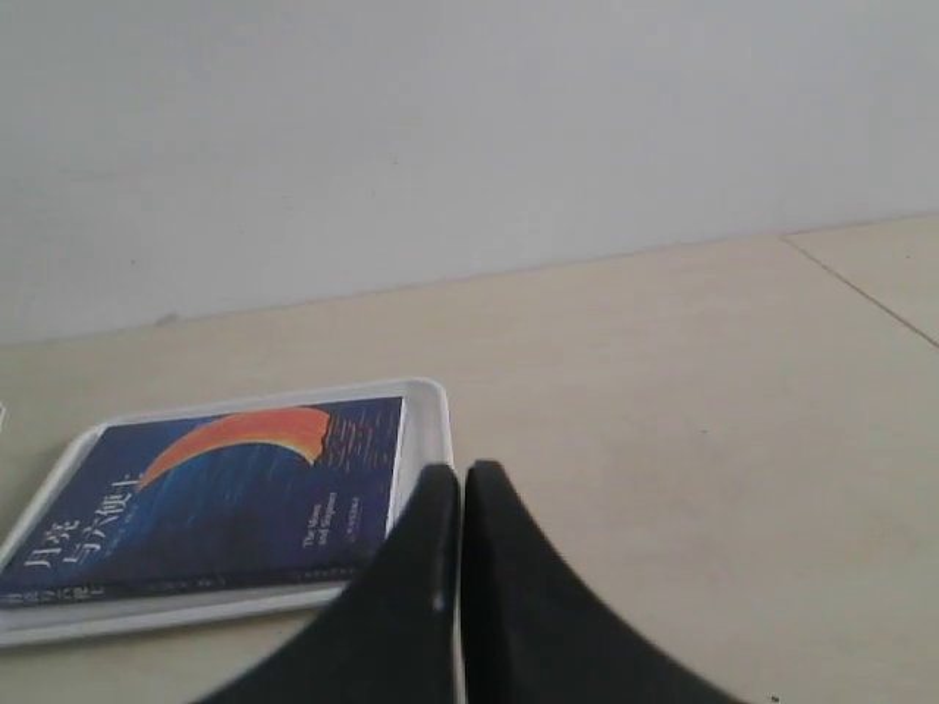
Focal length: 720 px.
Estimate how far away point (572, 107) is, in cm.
63.3
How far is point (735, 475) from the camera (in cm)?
41.4
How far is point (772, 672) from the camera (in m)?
0.304
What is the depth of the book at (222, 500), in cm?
43.8
